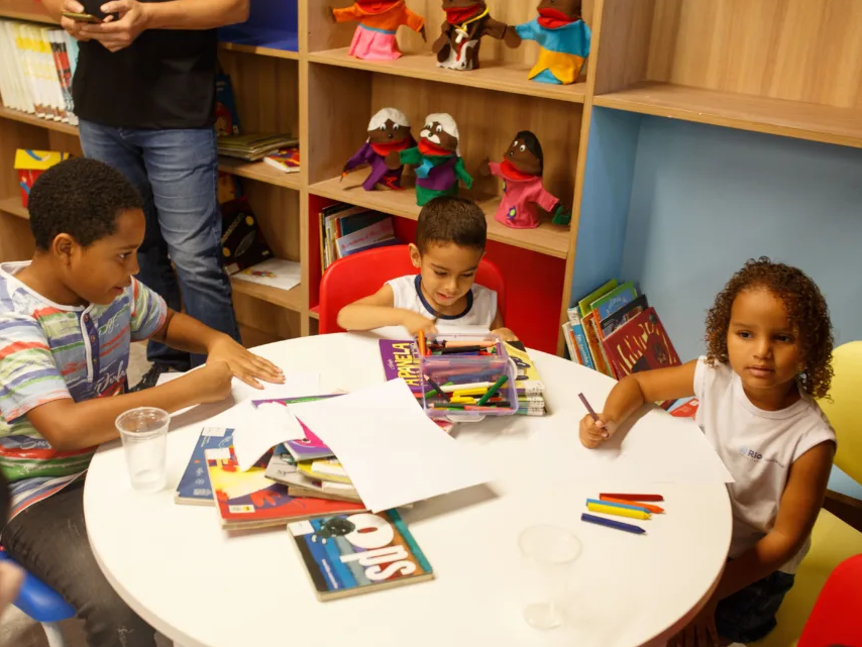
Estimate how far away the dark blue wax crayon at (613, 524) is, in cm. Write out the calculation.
Edge pixels: (581, 516), (645, 532)
Physical size ≈ 9.2 cm
Size in pixels = √((645 − 581)² + (532 − 516)²) = 66 px
Focal length ≈ 890 px
Distance from the camera = focal length × physical size / size in pixels = 890 × 9.2 / 66 = 124.1 cm
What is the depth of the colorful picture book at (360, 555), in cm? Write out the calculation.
Edge pixels: (304, 564), (416, 541)
Physical size ≈ 14.7 cm
Size in pixels = √((416 − 304)² + (564 − 541)²) = 114 px
Distance from the camera = focal length × physical size / size in pixels = 890 × 14.7 / 114 = 114.8 cm
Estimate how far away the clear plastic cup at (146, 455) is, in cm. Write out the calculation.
Edge pixels: (143, 407), (143, 491)
Physical size ≈ 12.3 cm
Size in pixels = 491 − 407 = 84 px
Distance from the camera = focal length × physical size / size in pixels = 890 × 12.3 / 84 = 130.3 cm
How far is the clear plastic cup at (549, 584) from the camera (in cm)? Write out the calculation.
Edge pixels: (547, 524), (555, 628)
Physical size ≈ 12.7 cm
Size in pixels = √((555 − 547)² + (628 − 524)²) = 104 px
Distance from the camera = focal length × physical size / size in pixels = 890 × 12.7 / 104 = 108.7 cm
